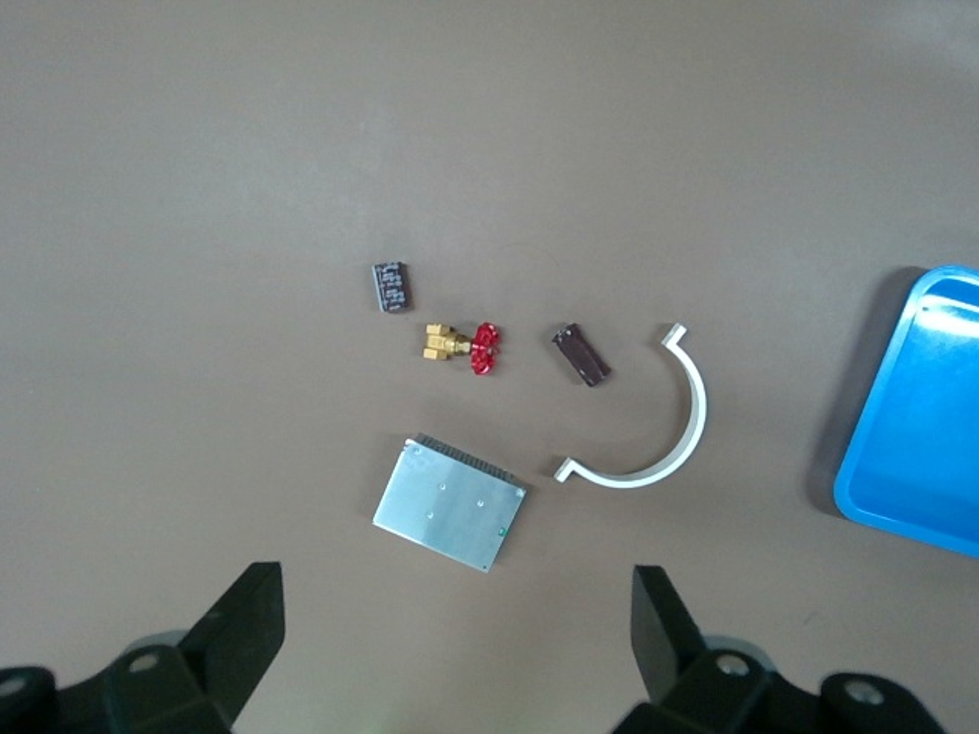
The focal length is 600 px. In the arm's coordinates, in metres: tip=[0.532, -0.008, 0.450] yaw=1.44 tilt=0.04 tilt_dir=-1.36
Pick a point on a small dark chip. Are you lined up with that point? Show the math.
Small dark chip: at (569, 340)
Spot straight below the gripper: (503, 388)
Gap right in the picture ≈ 0.067 m
Gap up in the picture ≈ 0.049 m
Picture right, in the arm's axes = (cos(yaw), sin(yaw)) = (cos(1.44), sin(1.44)) = (0.130, 0.991)
Picture up, in the arm's axes = (-sin(yaw), cos(yaw)) = (-0.991, 0.130)
Move = gap right × picture right + gap up × picture up = 0.067 × (0.130, 0.991) + 0.049 × (-0.991, 0.130) = (-0.040, 0.073) m
Goal = tip + move = (0.532, -0.008) + (-0.040, 0.073) = (0.492, 0.065) m
Distance to move = √((-0.040)² + 0.073²) = 0.083 m
Lined up (within 0.02 m)? 0.083 ≥ 0.02, so no
